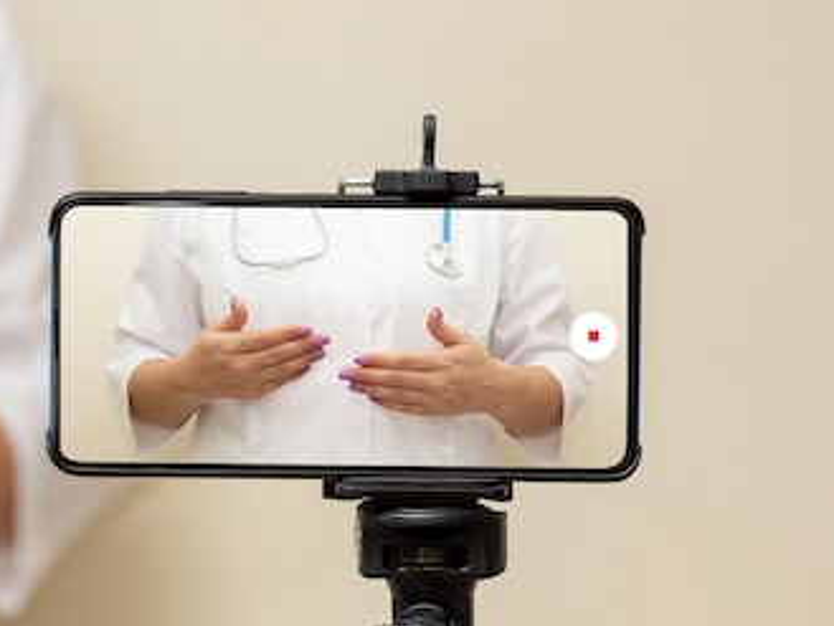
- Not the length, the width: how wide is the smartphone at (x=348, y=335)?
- Approximately 7.7cm
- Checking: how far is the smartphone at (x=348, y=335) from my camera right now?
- Approximately 82.7cm
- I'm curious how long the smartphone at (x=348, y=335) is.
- Approximately 15.9cm
